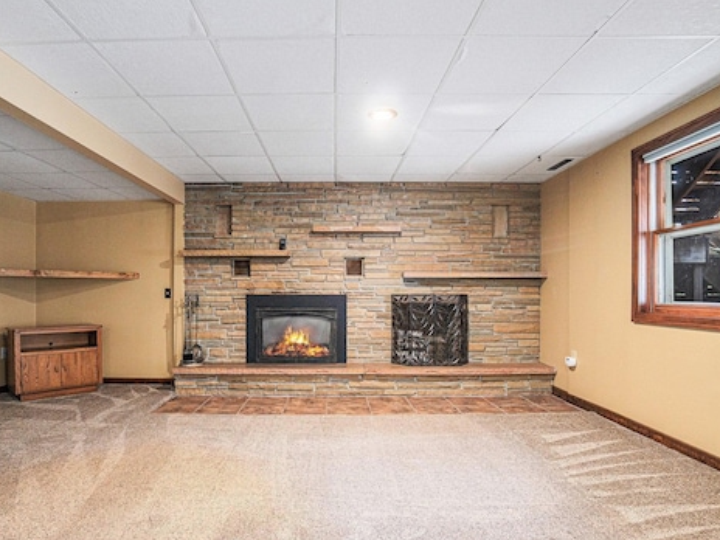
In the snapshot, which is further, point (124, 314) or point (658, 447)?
point (124, 314)

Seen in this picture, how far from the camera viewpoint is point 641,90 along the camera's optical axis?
9.11 feet

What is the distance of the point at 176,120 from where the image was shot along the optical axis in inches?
117

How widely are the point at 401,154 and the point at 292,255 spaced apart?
68.0 inches

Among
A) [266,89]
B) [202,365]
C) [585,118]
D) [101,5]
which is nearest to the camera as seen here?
[101,5]

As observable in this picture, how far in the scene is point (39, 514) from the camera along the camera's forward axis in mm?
1834

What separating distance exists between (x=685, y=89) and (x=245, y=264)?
410cm

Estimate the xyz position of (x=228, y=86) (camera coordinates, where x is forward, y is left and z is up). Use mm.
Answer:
(2502, 827, 1134)

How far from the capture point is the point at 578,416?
3.67m

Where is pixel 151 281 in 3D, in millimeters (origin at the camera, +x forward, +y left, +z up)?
(4761, 2589, -152)

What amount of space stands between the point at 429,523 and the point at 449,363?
2.82m

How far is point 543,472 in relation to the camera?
2.50m

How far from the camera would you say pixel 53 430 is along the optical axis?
303cm

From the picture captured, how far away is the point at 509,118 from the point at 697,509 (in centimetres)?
262

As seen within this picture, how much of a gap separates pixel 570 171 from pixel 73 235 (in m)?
5.79

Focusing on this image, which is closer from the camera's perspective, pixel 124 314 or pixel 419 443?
pixel 419 443

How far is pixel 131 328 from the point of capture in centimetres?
471

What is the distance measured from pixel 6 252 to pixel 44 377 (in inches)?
63.1

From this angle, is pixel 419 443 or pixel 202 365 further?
pixel 202 365

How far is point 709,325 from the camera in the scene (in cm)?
274

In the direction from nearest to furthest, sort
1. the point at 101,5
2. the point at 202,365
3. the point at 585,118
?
the point at 101,5 < the point at 585,118 < the point at 202,365

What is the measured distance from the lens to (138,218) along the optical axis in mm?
4812

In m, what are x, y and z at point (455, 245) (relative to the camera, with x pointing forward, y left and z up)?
(4.88, -1.11, 0.27)
